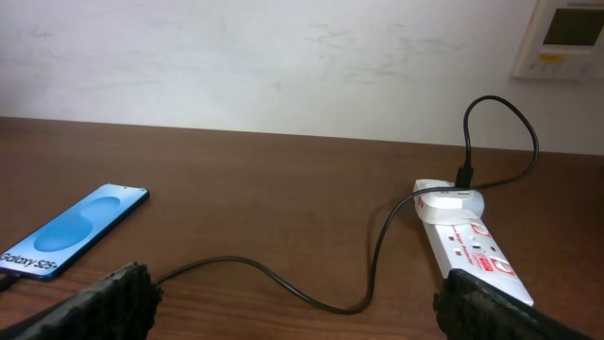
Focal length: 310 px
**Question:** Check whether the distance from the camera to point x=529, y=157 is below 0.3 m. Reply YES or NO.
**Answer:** NO

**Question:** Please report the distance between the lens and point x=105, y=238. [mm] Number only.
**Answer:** 349

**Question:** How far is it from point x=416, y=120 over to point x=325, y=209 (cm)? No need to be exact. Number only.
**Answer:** 31

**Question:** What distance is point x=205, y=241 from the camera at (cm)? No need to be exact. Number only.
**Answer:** 35

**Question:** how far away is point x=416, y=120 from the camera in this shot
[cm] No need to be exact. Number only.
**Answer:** 60

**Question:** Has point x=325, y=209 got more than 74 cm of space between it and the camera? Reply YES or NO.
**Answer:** NO

